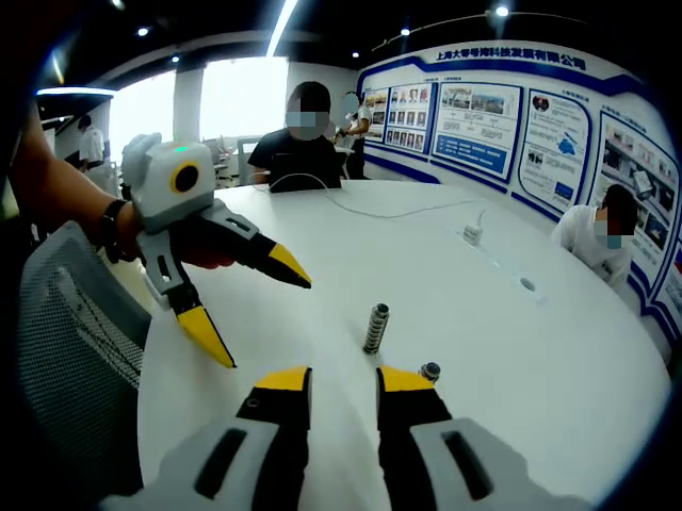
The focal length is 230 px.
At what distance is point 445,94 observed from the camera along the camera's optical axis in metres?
2.02

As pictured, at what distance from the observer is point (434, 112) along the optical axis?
231.1 centimetres

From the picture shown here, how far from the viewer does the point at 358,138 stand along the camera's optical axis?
7.256 feet

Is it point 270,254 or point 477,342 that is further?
point 477,342

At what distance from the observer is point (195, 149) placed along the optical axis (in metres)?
0.13

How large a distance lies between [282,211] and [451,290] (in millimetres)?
392

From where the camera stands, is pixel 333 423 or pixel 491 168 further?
pixel 491 168

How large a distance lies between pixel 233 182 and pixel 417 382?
426.1 centimetres

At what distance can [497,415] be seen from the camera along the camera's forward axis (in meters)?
0.14

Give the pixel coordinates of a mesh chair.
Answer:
[76,351]

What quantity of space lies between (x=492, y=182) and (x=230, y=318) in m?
2.52

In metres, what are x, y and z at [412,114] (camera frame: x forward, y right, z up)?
(2.687, 1.003, 2.184)

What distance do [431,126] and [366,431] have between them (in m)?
3.24

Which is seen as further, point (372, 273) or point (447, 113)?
point (447, 113)

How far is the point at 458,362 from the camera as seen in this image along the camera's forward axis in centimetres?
19.8

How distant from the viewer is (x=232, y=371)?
170 mm

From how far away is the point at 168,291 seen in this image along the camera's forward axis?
12.2cm

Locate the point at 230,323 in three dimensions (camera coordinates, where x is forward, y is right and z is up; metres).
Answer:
(0.217, -0.125, -0.067)
